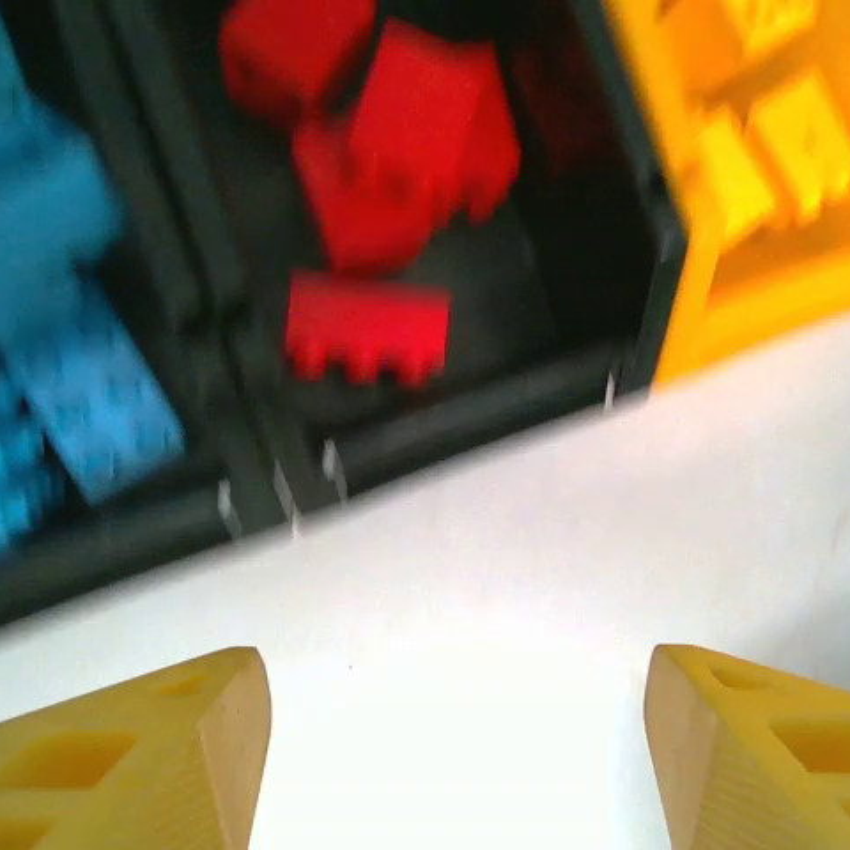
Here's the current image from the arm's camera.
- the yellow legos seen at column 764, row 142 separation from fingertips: 225 millimeters.
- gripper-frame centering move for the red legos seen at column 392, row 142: Left by 17 millimeters, up by 59 millimeters.
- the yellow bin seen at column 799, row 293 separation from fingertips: 197 millimeters.
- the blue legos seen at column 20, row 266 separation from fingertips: 143 millimeters.
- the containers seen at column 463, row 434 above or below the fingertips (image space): Above.
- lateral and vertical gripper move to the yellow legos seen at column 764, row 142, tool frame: Right by 107 millimeters, up by 56 millimeters.
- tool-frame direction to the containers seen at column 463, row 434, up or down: Down.
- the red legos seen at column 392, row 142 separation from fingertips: 152 millimeters.
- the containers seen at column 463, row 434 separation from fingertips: 119 millimeters.
